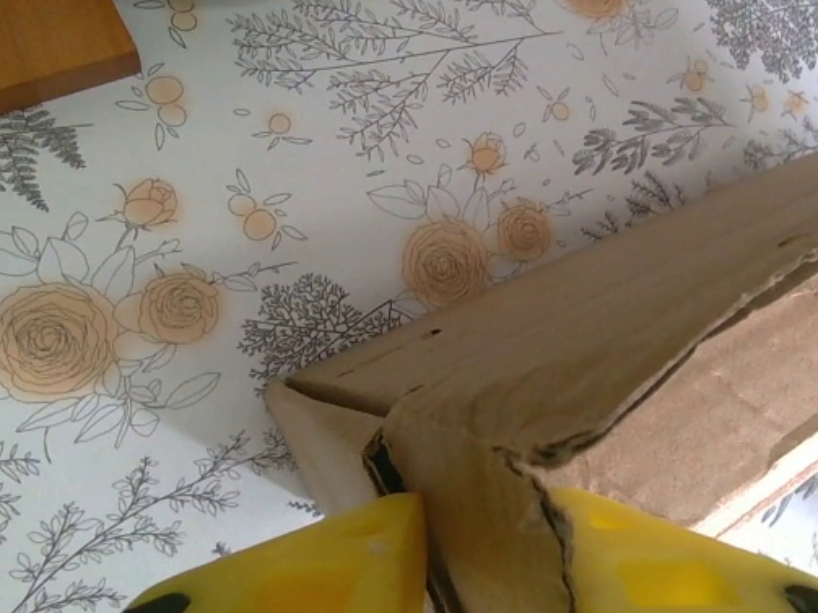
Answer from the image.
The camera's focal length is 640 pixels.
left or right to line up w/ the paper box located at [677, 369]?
right

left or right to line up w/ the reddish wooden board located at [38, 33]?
left

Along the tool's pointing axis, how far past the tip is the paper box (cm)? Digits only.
1.9

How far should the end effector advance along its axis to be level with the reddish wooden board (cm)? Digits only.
15.5

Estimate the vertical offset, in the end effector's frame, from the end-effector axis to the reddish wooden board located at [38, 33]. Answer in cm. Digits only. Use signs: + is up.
5.8

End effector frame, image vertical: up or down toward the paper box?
up

